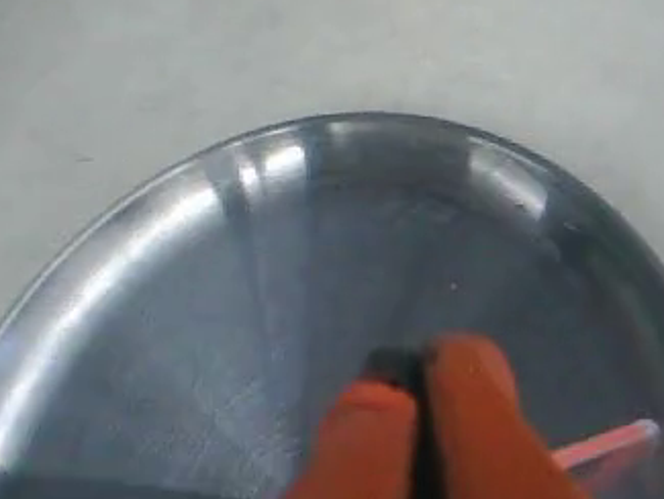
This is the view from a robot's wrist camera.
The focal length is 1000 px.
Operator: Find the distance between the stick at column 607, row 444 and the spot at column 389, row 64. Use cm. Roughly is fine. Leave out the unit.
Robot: 16
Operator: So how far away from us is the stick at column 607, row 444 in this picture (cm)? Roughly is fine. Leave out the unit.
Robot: 29
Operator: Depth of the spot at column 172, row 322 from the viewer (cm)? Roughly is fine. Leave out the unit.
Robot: 36
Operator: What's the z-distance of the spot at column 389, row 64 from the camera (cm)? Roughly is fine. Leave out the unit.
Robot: 38
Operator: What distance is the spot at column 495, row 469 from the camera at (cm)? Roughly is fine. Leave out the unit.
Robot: 9
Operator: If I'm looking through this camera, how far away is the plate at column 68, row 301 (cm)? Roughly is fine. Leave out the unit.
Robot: 38
